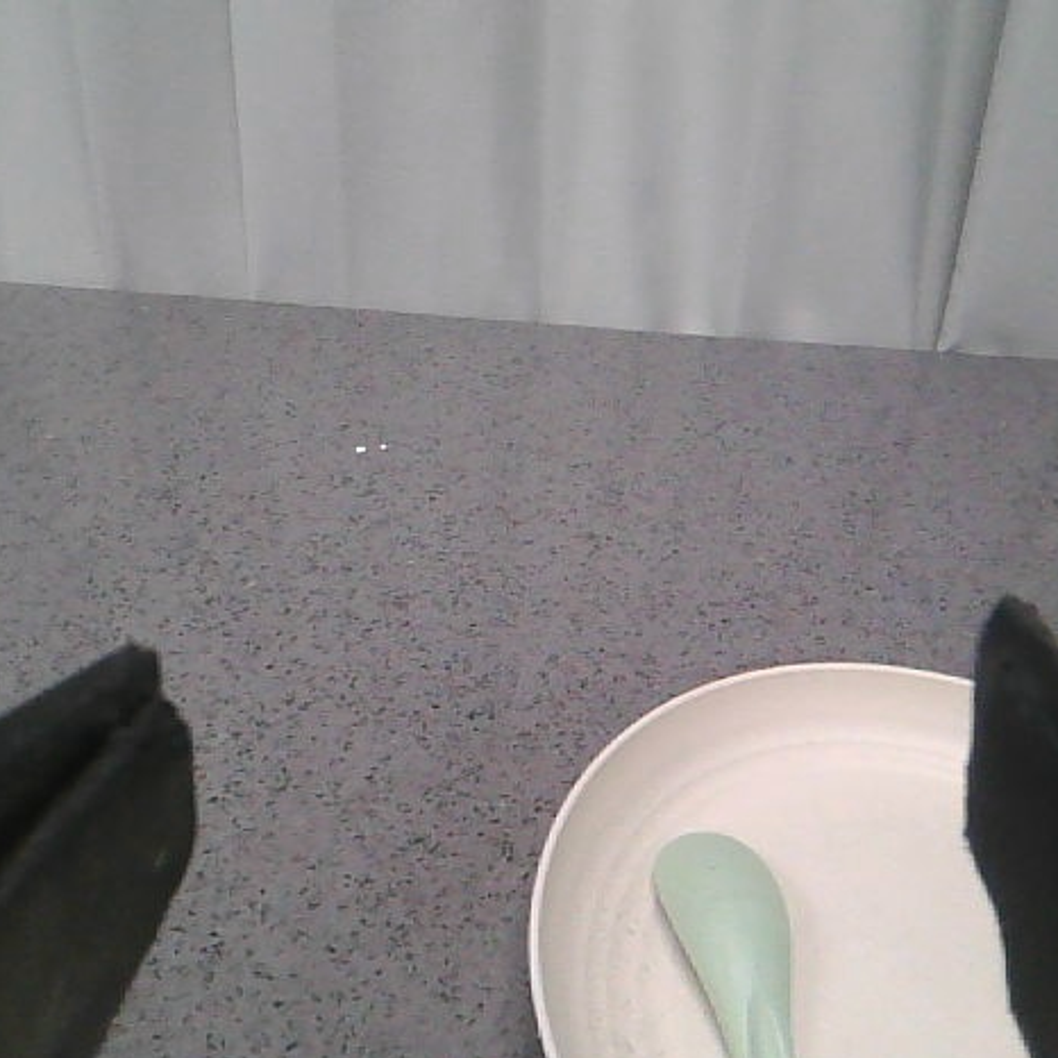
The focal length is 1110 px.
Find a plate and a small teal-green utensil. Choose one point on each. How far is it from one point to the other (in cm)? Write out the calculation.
Plate: at (829, 766), depth ≈ 37.9 cm
Small teal-green utensil: at (720, 895), depth ≈ 31.9 cm
Gap in the image plane ≈ 4.8 cm
Depth gap = 37.9 − 31.9 = 6.0 cm
Total distance = √(gap in the image plane² + depth gap²) = √(4.8² + 6.0²) = 7.7 cm
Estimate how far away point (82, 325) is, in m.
0.659
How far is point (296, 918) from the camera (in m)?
0.321
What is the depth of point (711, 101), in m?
0.649
